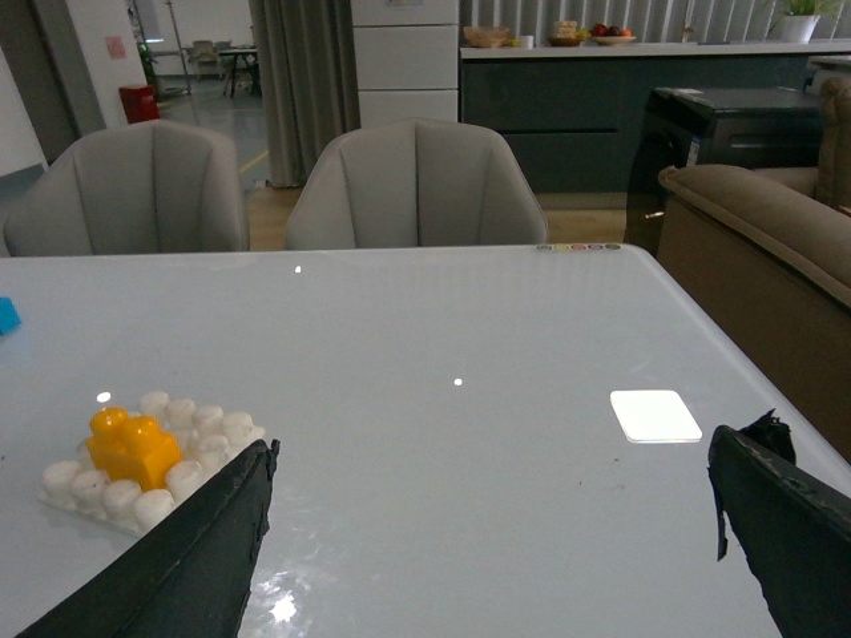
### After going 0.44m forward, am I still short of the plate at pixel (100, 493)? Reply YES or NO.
NO

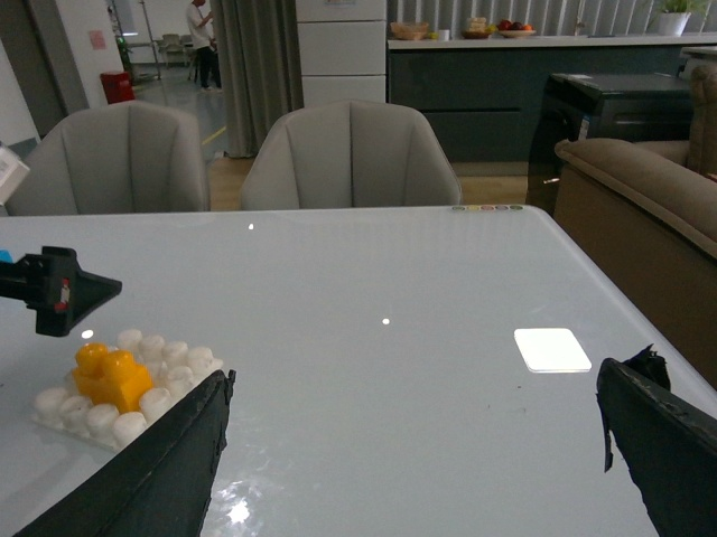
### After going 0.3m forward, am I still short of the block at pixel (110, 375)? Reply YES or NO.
NO

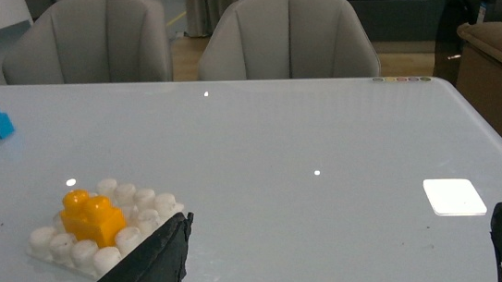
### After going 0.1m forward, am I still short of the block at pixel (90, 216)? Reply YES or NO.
YES

